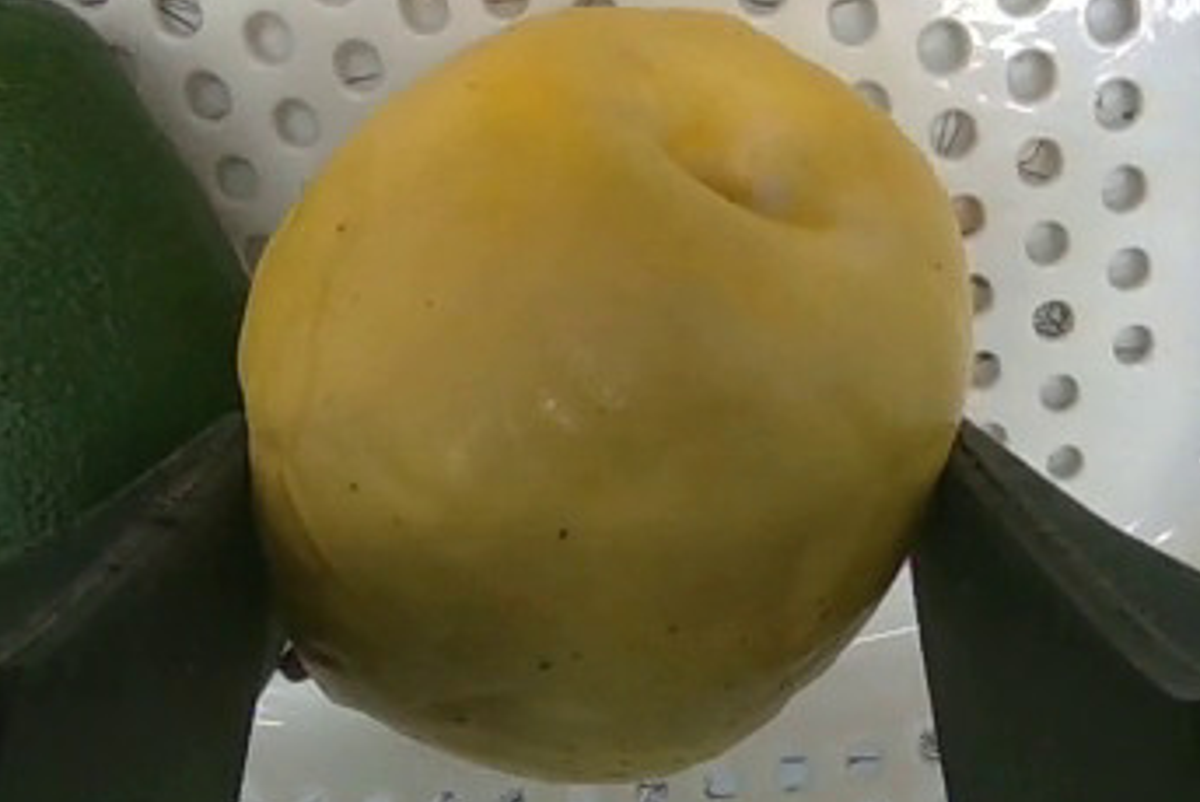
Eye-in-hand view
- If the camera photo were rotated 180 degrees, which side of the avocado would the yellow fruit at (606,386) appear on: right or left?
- left
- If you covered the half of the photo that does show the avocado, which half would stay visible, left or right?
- right
